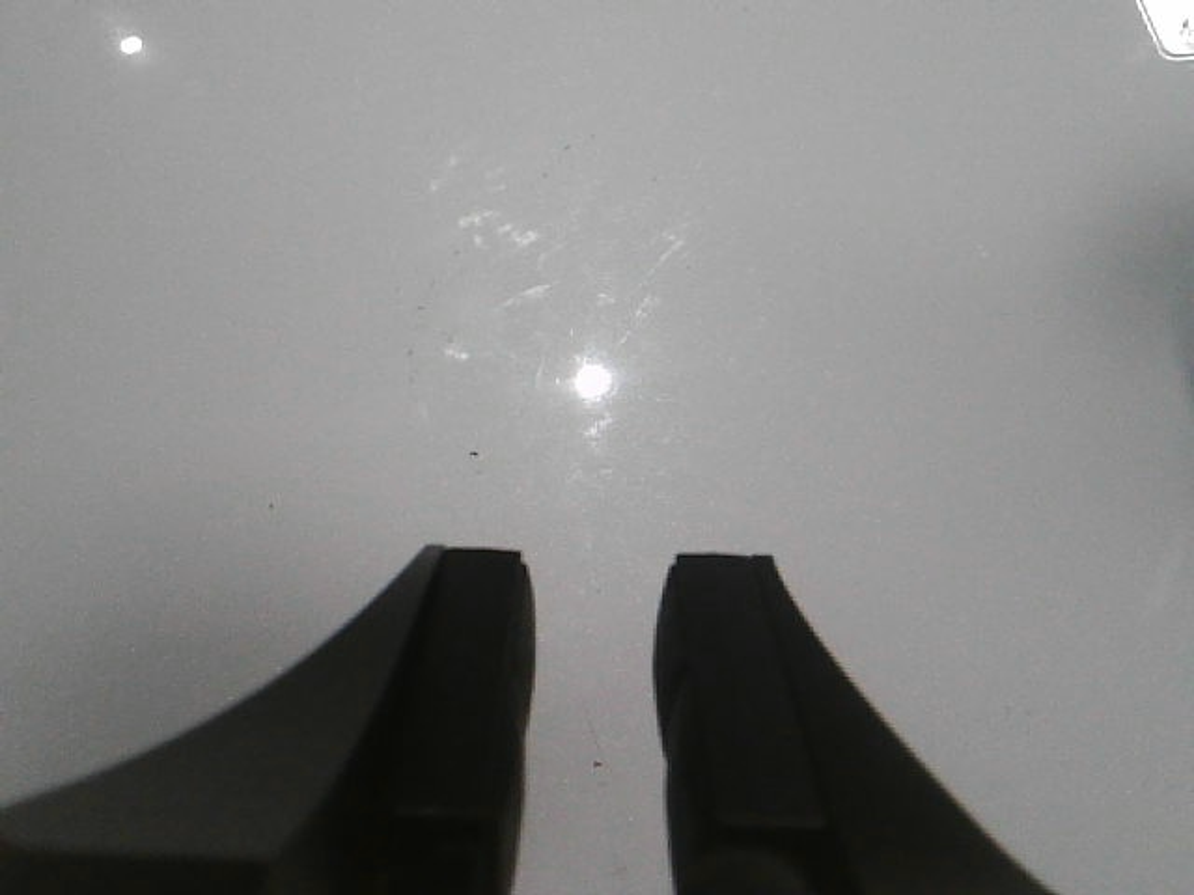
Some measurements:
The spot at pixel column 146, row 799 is 0.23 meters above the work surface.
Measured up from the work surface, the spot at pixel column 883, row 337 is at 0.00 meters.
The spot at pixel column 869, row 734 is 0.20 meters above the work surface.
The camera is 0.29 meters above the work surface.
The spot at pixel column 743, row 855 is 0.21 meters above the work surface.
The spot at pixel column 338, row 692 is 0.21 meters above the work surface.
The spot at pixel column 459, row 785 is 0.21 meters above the work surface.
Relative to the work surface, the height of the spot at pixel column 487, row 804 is 0.21 meters.
